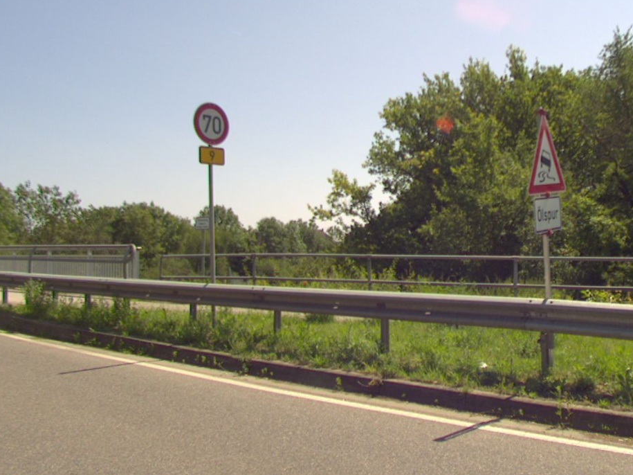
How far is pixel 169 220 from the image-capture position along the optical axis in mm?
80411

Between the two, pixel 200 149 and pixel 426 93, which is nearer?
pixel 200 149

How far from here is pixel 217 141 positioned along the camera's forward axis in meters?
10.1

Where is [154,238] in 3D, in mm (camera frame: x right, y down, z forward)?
(-17150, 119, 76915)

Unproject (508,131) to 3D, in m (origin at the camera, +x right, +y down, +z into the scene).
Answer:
(7.97, -4.28, 27.92)

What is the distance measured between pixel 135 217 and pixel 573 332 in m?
72.8

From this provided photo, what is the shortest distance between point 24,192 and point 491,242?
55857mm

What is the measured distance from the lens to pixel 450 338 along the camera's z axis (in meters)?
8.05

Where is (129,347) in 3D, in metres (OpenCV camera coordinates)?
(-2.64, 1.54, 10.28)

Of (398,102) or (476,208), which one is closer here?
(476,208)

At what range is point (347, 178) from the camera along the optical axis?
29044 millimetres

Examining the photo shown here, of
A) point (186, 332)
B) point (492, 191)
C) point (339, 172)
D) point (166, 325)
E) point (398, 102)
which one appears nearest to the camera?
point (186, 332)

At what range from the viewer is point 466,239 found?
21.6 m

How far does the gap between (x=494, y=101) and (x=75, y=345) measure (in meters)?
22.0

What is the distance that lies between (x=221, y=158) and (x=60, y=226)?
6380 centimetres

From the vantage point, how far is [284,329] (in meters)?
9.47

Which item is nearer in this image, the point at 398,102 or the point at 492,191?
the point at 492,191

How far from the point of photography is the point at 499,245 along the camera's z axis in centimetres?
2048

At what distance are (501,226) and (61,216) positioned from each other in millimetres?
54906

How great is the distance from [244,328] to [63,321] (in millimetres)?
4437

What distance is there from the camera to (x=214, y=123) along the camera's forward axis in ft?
33.2

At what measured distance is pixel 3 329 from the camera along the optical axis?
13548 mm

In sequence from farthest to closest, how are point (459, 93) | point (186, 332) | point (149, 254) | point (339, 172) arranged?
point (149, 254) > point (339, 172) > point (459, 93) > point (186, 332)
